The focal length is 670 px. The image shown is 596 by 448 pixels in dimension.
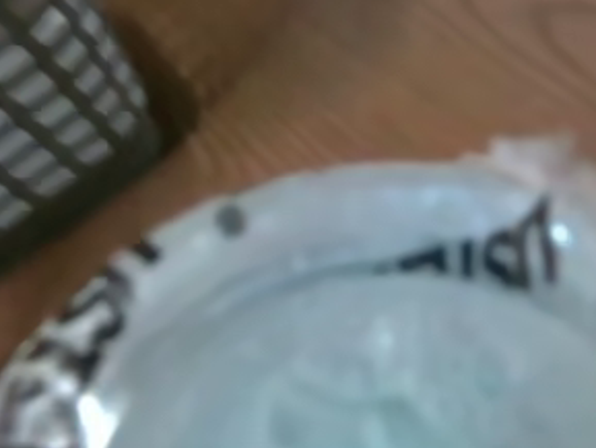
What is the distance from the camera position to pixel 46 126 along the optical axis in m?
0.425

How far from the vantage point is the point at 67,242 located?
50.0cm

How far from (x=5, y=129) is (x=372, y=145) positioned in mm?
225

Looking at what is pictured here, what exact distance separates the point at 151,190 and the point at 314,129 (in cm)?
12.7

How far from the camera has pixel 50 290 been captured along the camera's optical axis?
48.2cm

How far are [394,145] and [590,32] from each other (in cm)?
15.4

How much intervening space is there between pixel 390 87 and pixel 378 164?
0.065m

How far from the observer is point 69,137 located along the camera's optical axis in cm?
43.9

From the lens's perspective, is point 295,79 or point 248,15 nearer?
point 295,79

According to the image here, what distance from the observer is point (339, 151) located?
455 millimetres

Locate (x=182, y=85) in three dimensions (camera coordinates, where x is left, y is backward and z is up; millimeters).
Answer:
(91, -546, 111)

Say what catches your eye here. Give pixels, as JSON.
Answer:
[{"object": "bottle", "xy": [392, 405]}]

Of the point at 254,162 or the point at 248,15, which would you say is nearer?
the point at 254,162

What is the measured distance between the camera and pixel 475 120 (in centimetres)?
43.0

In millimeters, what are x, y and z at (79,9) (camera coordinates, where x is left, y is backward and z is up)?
(128, -408, 127)

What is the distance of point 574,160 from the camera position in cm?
39.0

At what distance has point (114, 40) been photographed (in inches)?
17.64
